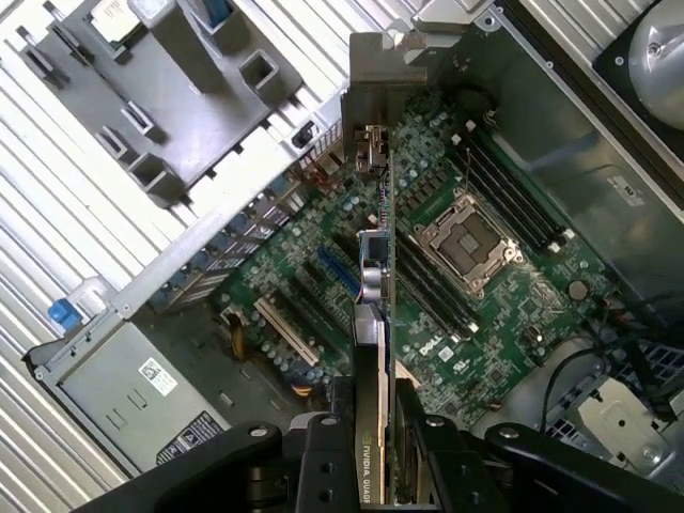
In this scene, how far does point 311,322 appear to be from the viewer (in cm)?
43.0

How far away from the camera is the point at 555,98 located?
0.300m

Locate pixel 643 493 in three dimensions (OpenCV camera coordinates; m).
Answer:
(0.061, 0.047, 0.084)

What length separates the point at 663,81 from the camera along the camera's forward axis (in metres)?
0.421

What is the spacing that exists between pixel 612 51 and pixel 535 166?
0.167 m

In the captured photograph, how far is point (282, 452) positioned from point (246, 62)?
391 millimetres

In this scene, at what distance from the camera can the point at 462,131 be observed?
16.78 inches

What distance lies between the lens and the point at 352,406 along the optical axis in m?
0.136

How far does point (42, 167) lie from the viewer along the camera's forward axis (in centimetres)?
45.0

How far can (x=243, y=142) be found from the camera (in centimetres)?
44.9

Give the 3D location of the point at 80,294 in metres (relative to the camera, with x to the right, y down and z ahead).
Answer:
(-0.195, 0.025, 0.311)

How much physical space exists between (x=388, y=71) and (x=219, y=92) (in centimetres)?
35.3

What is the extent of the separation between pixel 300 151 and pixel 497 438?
0.722 ft

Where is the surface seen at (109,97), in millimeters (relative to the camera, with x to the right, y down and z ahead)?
(-246, -172, 440)

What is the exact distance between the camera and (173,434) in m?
0.287

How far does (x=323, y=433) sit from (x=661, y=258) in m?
0.369

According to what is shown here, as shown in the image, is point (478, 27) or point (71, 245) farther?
point (71, 245)

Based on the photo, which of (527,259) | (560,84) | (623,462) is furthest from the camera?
(527,259)

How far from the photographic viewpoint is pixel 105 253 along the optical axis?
452 millimetres

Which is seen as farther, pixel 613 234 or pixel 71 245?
pixel 71 245

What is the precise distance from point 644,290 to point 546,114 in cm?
21.6

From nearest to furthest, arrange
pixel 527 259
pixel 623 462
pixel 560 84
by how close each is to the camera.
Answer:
pixel 560 84 → pixel 623 462 → pixel 527 259

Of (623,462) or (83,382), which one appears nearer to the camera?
(83,382)
